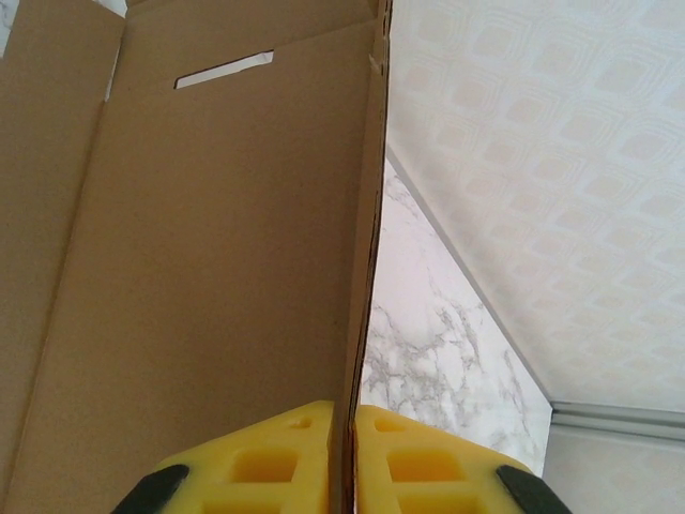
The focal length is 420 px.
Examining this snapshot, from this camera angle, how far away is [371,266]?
114 millimetres

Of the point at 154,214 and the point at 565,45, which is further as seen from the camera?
the point at 565,45

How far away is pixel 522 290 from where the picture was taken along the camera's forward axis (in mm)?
520

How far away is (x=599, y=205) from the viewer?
386 millimetres

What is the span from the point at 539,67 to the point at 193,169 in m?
0.282

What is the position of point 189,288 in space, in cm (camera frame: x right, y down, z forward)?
(-6.0, 1.1, 16.7)

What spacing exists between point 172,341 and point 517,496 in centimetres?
14.0

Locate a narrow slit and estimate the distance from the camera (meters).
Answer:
[226, 70], 0.187 meters

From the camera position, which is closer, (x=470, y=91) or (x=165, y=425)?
(x=165, y=425)

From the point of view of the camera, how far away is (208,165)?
0.178 metres

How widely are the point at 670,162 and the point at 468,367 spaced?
271mm

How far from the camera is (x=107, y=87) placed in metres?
0.231

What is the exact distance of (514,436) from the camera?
0.530 meters

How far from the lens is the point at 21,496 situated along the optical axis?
17.4 centimetres

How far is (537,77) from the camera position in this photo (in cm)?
33.0

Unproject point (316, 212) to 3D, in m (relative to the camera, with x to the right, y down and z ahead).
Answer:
(-0.009, -0.017, 0.145)

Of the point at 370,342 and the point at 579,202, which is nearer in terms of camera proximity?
the point at 370,342

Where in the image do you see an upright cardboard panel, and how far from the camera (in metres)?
(194, 269), 0.168 metres

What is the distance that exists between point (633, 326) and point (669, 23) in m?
0.334
